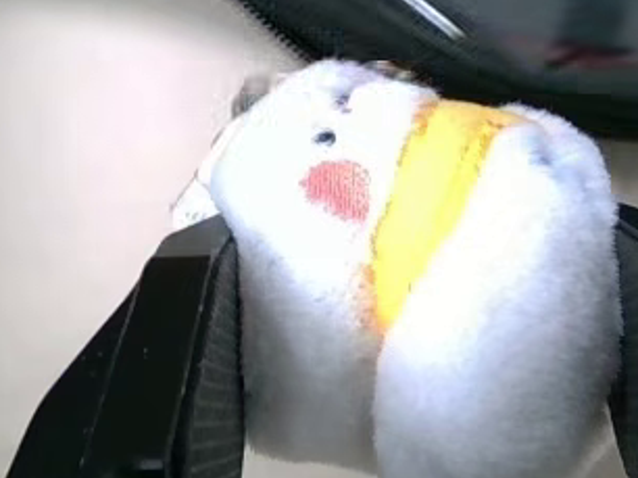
How far is the white-yellow charm seen at (407, 289) from me, looking through this camera?
Answer:
0.082 metres
How far is point (226, 445) from me, looking through this camera?
Answer:
0.076 metres
How far is point (205, 337) from me, looking through this camera?
Answer:
0.072 metres
How far is point (359, 284) from me, looking through this camera?
Answer:
0.083 metres
